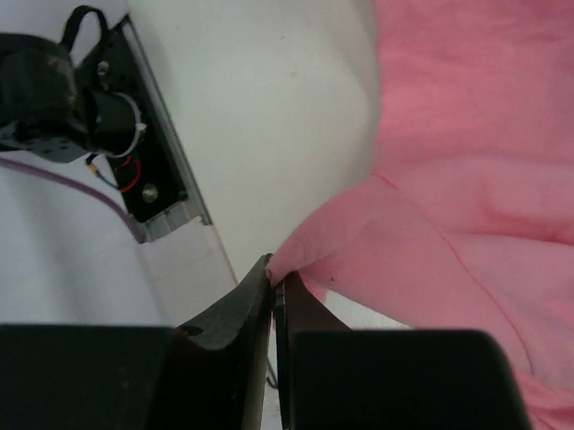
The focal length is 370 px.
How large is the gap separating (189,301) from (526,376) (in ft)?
0.956

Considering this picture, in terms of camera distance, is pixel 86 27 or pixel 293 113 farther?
pixel 86 27

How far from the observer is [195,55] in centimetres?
35.4

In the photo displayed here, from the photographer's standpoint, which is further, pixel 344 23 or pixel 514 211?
pixel 344 23

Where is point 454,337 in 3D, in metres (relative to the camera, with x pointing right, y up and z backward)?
(0.016, -0.012, -0.034)

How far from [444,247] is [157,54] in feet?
1.082

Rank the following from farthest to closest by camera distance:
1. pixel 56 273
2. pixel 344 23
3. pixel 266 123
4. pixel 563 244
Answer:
1. pixel 56 273
2. pixel 266 123
3. pixel 344 23
4. pixel 563 244

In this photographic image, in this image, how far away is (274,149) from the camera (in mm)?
321

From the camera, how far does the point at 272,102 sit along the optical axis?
320mm

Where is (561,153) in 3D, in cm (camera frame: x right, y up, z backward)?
(17.5, 4.0, -22.9)

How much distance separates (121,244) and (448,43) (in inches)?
14.77

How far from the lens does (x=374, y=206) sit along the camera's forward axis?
26.6cm

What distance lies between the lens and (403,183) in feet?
0.857

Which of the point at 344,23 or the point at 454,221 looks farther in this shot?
the point at 344,23

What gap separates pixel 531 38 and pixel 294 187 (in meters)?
0.195

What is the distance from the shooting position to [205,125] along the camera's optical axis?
13.85 inches

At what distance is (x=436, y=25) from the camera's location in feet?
0.853

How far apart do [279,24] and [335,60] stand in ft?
0.210

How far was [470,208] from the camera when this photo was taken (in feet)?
0.807

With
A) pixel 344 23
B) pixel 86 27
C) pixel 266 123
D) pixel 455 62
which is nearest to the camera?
pixel 455 62

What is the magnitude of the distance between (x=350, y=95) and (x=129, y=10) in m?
0.268

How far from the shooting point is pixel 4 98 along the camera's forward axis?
0.253 meters

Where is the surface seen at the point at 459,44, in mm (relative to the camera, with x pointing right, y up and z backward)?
(121, 120, -255)
